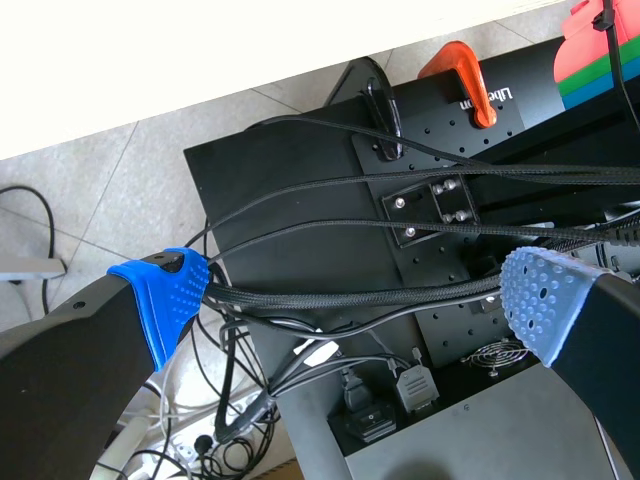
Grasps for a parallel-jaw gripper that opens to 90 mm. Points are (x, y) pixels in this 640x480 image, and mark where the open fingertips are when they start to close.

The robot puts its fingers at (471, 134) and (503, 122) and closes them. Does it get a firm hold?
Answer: No

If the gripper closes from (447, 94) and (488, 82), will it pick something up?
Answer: Yes

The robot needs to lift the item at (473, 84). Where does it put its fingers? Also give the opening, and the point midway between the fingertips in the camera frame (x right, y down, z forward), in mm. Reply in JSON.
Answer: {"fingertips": [[443, 91], [489, 79]], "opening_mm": 55, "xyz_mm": [154, -174, 418]}

